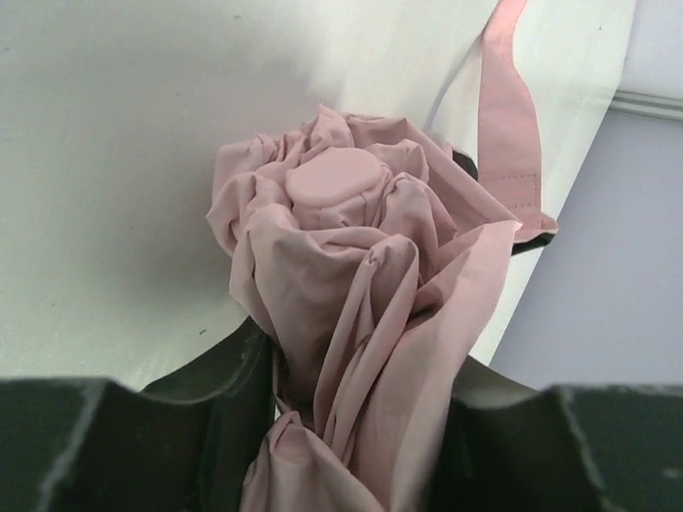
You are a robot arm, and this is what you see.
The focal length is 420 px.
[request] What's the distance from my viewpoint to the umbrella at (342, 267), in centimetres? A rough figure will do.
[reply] 9 cm
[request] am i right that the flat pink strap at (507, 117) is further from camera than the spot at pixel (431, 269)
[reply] yes
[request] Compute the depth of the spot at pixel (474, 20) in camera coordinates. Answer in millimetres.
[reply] 207 mm
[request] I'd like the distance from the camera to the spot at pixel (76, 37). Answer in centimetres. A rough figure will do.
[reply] 8 cm
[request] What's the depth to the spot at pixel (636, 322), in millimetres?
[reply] 700 mm
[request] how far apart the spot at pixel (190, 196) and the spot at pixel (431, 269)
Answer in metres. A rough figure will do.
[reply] 0.07 m
